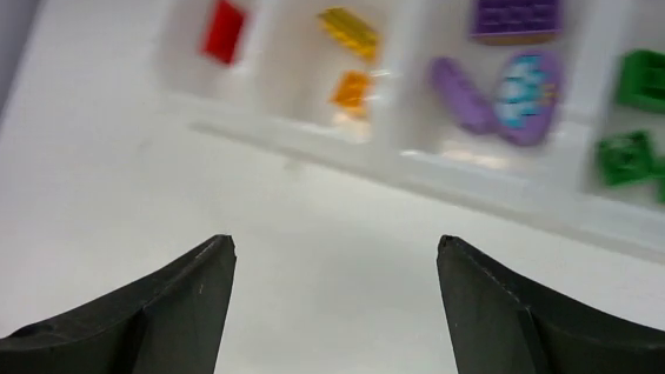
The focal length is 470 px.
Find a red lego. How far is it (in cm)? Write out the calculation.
Position in the image: (221, 35)
Endpoints: (215, 57), (230, 2)
Apparent span = sqrt((230 - 215)^2 + (57 - 2)^2) = 57 px
Actual span: about 5.7 cm
Depth = focal length * actual span / apparent span = 470 * 5.7 / 57 = 47.0 cm
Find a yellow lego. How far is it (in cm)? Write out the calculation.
Position in the image: (350, 29)
Endpoints: (341, 44), (358, 18)
Apparent span = sqrt((358 - 341)^2 + (44 - 18)^2) = 31 px
Actual span: about 2.5 cm
Depth = focal length * actual span / apparent span = 470 * 2.5 / 31 = 37.9 cm
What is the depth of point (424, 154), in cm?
32.2
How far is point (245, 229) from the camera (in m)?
0.428
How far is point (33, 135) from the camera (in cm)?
58.9
